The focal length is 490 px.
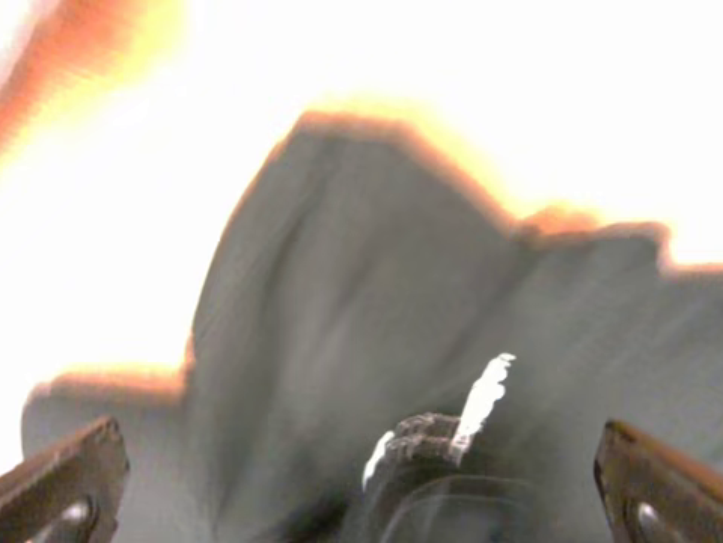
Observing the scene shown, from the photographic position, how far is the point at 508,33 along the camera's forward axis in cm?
21.9

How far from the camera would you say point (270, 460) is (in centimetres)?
21.4

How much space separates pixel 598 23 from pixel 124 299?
24.5cm

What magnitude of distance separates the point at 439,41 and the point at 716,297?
20.2 centimetres

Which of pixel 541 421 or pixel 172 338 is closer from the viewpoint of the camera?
pixel 172 338

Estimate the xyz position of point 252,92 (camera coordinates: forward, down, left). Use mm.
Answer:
(196, -72, 44)

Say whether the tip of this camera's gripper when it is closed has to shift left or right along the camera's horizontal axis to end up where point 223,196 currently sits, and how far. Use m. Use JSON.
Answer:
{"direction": "left", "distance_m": 0.055}

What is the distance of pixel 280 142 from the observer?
20.0 cm

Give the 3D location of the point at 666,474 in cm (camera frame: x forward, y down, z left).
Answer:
(7.3, 3.1, -4.7)

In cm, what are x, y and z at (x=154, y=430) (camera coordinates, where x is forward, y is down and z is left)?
(19.9, 6.5, 8.4)

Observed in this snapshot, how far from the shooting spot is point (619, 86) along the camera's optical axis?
235 mm

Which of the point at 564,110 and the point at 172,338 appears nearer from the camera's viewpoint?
the point at 172,338

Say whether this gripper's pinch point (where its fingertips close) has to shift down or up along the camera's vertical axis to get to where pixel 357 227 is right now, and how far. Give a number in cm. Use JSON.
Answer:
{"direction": "up", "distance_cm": 5.3}

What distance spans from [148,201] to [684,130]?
0.258 meters

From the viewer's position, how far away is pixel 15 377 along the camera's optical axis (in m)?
0.185

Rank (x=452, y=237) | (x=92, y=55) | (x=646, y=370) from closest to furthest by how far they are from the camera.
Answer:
(x=92, y=55), (x=452, y=237), (x=646, y=370)

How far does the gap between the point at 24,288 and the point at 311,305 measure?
0.355ft

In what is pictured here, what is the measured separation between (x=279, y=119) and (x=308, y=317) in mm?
83

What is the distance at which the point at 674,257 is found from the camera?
9.93 inches

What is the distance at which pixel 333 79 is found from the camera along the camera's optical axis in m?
0.203

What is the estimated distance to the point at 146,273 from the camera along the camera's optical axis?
7.58 inches

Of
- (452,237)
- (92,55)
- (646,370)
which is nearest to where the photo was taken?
(92,55)

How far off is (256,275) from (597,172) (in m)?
0.169

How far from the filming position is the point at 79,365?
190mm

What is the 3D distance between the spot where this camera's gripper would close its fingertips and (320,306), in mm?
118

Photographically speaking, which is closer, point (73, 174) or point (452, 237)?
point (73, 174)

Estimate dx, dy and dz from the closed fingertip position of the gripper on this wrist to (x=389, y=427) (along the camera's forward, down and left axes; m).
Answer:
(0.130, 0.038, -0.013)
